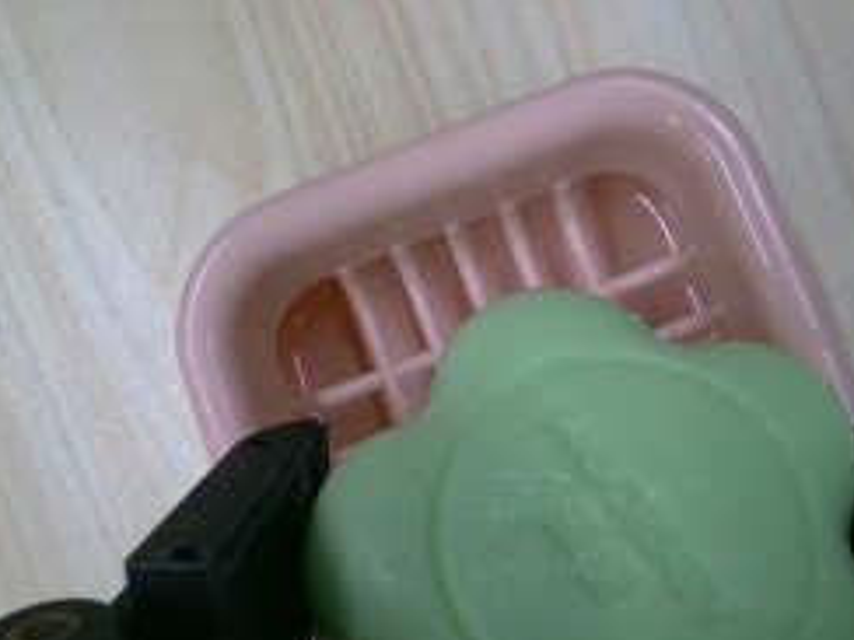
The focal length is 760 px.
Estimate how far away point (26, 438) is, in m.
0.140
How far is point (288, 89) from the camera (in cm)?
13.9
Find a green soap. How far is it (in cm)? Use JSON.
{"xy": [589, 585], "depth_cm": 6.5}
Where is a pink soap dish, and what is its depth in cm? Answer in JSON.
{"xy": [488, 229], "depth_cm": 12.1}
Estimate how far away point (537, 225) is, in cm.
12.3
